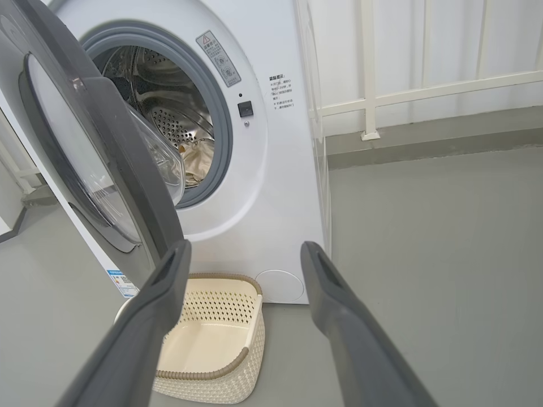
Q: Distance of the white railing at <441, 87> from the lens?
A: Roughly 107.5 cm.
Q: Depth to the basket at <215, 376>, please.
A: About 37.4 cm.
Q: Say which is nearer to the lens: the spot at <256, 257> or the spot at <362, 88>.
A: The spot at <256, 257> is closest.
